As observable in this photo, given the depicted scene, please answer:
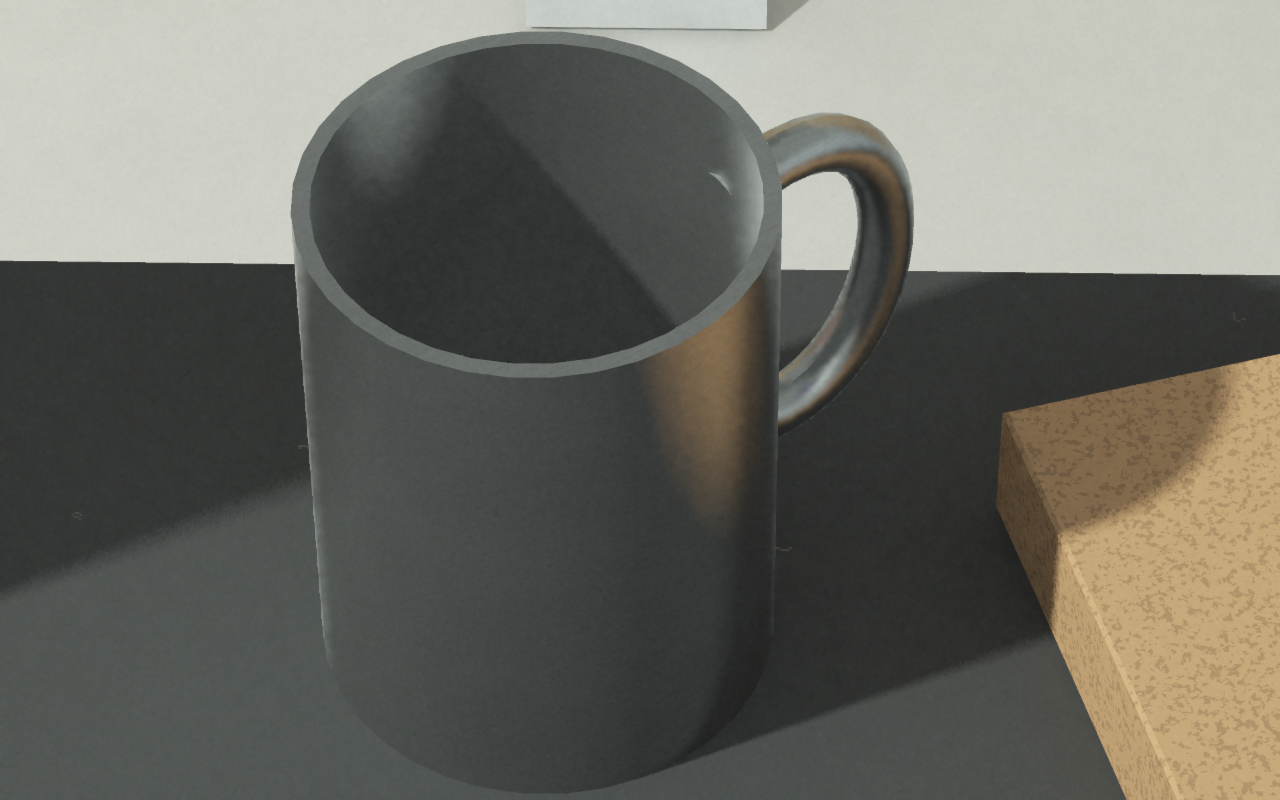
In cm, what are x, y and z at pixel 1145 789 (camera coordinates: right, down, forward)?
(8.4, 6.5, 86.5)

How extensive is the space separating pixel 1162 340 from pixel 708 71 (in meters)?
1.366

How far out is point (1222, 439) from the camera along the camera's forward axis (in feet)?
2.955

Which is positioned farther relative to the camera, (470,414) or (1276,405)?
(1276,405)

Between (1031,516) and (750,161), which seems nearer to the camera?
(750,161)

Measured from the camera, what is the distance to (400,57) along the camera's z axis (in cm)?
231.8

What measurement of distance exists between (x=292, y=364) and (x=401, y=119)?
0.102 metres

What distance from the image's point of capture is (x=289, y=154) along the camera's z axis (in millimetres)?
2276

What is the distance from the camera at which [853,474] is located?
0.930m

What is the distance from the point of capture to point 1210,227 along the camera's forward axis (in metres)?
2.242

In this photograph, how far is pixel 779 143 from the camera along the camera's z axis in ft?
2.820

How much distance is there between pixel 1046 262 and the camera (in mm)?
2228

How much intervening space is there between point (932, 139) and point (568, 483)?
57.81 inches

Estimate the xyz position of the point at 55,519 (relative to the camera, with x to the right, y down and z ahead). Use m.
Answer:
(-0.104, 0.021, 0.924)

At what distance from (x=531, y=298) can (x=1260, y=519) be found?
13.1 cm

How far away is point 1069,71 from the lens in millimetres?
2309

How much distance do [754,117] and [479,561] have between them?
146.1 centimetres

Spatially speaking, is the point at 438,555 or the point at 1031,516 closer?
the point at 438,555

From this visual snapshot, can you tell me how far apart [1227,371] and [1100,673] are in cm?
6.6

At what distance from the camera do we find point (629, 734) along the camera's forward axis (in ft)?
2.866

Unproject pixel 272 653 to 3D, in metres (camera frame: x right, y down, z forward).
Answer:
(-0.064, 0.044, 0.902)
